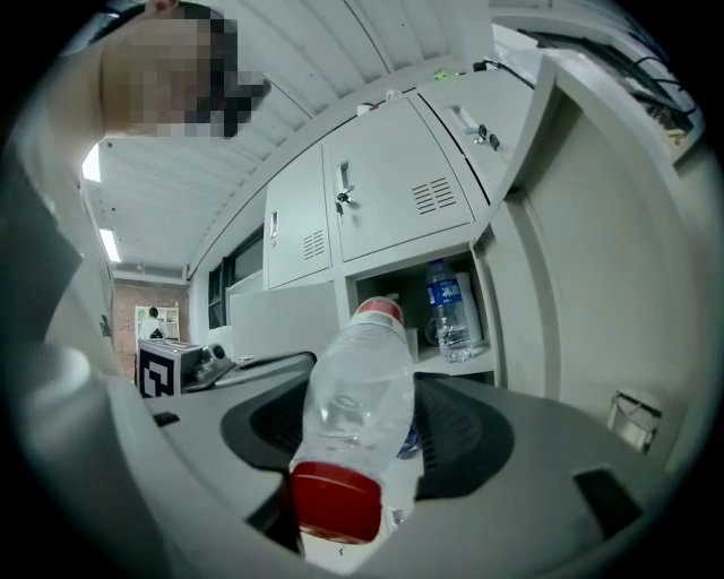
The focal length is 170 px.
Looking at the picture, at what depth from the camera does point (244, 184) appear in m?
1.594

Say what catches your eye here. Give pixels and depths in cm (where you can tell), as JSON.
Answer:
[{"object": "round red-capped bottle", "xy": [354, 386]}, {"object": "blue-labelled bottle", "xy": [451, 310], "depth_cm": 31.7}]

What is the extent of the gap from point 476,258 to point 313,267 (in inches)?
13.36

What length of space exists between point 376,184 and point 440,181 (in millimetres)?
135

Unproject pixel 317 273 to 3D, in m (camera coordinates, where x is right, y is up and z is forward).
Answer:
(-0.107, 0.034, 0.396)

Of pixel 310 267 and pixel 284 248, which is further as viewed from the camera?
pixel 284 248

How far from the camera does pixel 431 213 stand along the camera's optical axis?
278 mm

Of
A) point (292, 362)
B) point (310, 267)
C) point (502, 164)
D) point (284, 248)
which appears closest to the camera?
point (292, 362)

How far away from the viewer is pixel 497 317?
21.6 centimetres

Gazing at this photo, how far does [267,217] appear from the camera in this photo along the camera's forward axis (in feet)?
1.797

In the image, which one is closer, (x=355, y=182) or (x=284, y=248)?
(x=355, y=182)

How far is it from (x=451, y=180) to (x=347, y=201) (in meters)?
0.220

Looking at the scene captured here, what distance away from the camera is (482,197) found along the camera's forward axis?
235mm

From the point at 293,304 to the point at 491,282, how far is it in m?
0.373

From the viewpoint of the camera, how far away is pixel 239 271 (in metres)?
2.490

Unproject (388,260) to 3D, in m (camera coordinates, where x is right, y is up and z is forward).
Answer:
(0.048, 0.050, 0.311)

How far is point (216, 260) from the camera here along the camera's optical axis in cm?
271.5

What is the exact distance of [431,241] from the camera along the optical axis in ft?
0.903
